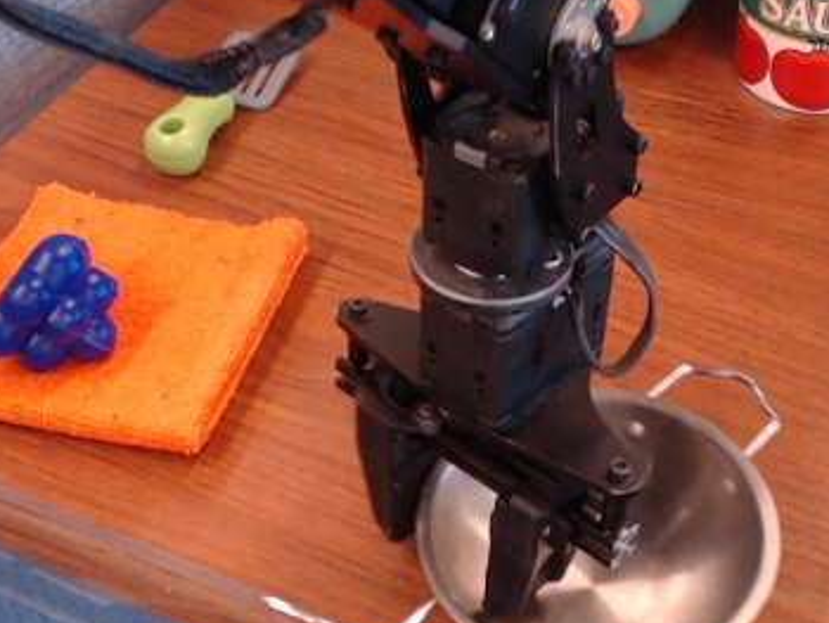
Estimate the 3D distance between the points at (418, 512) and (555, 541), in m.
0.06
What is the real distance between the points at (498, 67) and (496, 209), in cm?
5.1
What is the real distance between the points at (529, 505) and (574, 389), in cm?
3.4
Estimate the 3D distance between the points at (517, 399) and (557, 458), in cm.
1.9
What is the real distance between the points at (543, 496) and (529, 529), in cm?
0.9
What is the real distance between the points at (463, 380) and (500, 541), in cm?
4.6
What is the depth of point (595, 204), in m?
0.34
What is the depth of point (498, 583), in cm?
38.8
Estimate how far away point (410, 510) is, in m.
0.42
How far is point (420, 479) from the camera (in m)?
0.42
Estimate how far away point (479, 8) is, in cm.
26.9
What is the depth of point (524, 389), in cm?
36.5
